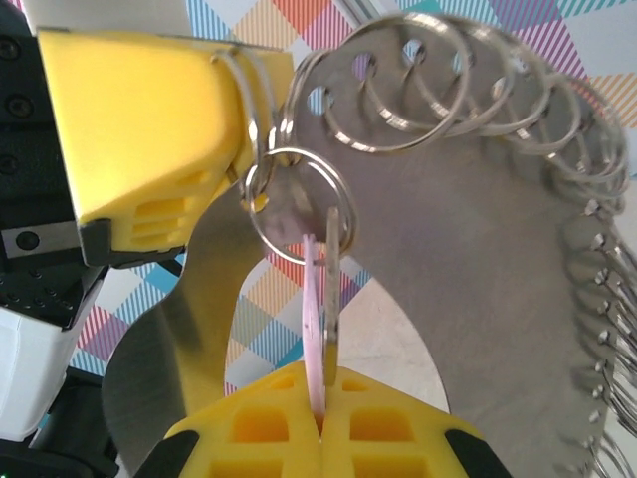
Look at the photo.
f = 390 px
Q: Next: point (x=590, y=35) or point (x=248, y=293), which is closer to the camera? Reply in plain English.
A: Point (x=590, y=35) is nearer the lens.
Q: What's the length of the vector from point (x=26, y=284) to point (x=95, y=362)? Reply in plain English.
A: Somewhere around 24.7 inches.
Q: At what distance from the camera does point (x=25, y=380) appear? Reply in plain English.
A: Close to 10.7 inches.
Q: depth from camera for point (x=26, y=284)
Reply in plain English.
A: 8.2 inches.
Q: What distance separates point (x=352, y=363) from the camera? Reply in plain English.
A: It's roughly 27.7 inches from the lens.
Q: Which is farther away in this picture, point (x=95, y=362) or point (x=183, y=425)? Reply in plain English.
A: That would be point (x=95, y=362).
